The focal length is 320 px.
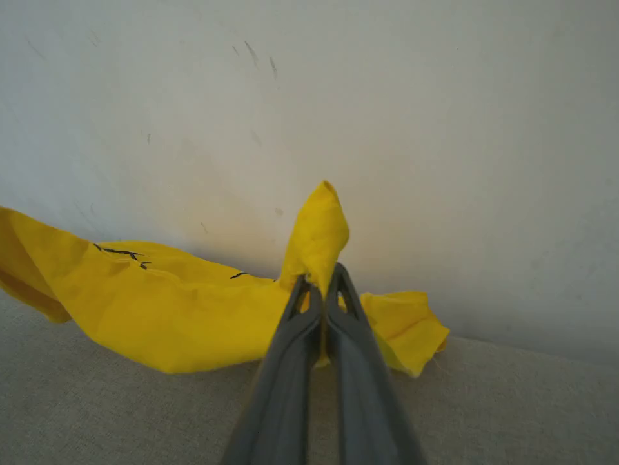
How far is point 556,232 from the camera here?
25.0 cm

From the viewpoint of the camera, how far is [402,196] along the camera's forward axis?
0.283 metres

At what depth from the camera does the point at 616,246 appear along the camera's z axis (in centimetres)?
23.7

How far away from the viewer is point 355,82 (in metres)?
0.237

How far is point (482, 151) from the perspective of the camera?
0.233 meters

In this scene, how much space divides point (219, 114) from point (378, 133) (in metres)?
0.150

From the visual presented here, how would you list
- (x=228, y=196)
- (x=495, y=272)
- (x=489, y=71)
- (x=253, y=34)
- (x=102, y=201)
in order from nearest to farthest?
(x=489, y=71) → (x=253, y=34) → (x=495, y=272) → (x=228, y=196) → (x=102, y=201)

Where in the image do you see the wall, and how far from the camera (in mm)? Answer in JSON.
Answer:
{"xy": [496, 161], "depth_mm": 234}

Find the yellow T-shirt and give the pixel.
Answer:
(160,310)

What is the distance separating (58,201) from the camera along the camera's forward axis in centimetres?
53.3

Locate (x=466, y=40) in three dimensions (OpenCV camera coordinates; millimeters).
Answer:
(100, -122, 193)

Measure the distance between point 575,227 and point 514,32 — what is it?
15.9cm

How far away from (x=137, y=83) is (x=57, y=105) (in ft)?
0.481

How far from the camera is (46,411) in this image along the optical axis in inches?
9.66

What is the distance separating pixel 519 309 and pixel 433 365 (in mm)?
135

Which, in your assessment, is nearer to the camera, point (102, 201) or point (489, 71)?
point (489, 71)

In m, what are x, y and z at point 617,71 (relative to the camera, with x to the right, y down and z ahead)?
(0.184, -0.097, 0.172)

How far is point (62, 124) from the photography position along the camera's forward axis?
1.306 feet

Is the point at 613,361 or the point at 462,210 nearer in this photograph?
the point at 462,210
